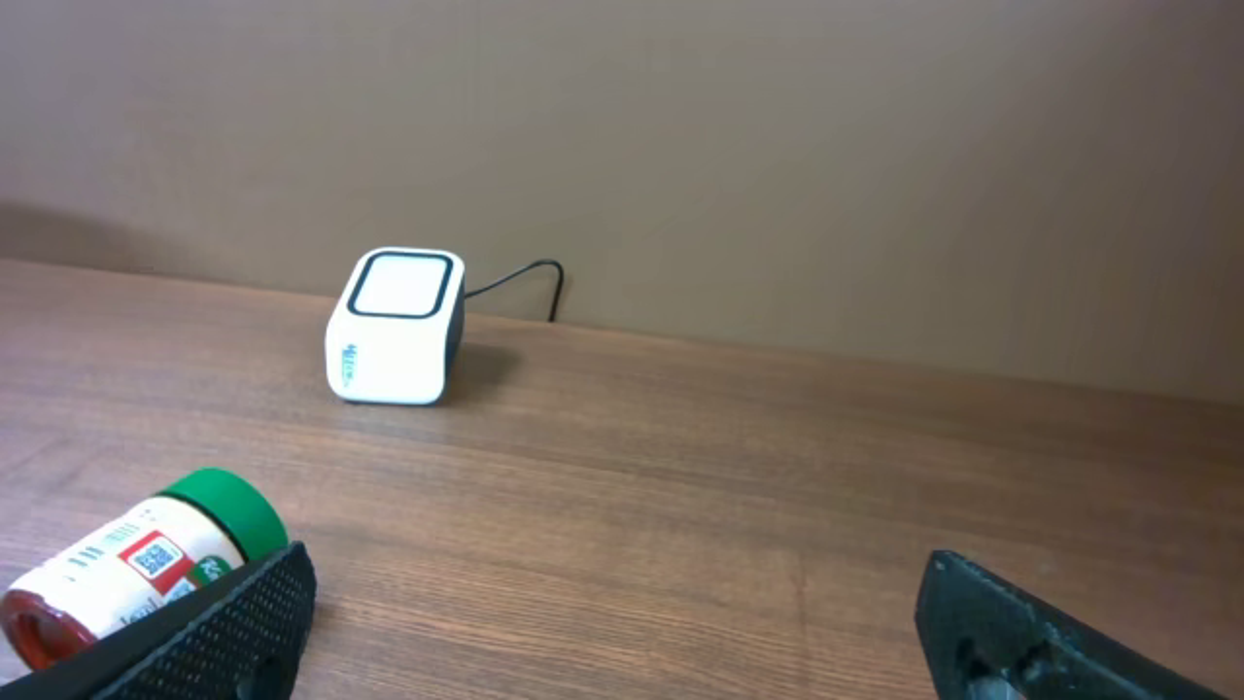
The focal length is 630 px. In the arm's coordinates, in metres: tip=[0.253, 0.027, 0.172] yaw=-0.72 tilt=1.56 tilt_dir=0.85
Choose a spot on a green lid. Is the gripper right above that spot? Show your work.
Green lid: pixel (214, 489)
Going straight down, the gripper lands: below the image
Gap right in the image ~ -0.176 m
Gap up in the image ~ 0.158 m
Image right, in the arm's axes = (cos(yaw), sin(yaw)) = (cos(-0.72), sin(-0.72)) = (0.752, -0.659)
Image up, in the arm's axes = (-sin(yaw), cos(yaw)) = (0.659, 0.752)
Move = gap right * image right + gap up * image up = -0.176 * (0.752, -0.659) + 0.158 * (0.659, 0.752) = (-0.028, 0.235) m
Goal = tip + move = (0.253, 0.027) + (-0.028, 0.235) = (0.225, 0.262) m
Distance to move = sqrt((-0.028)**2 + 0.235**2) = 0.237 m
Lined up (within 0.02 m)? 0.237 >= 0.02, so no
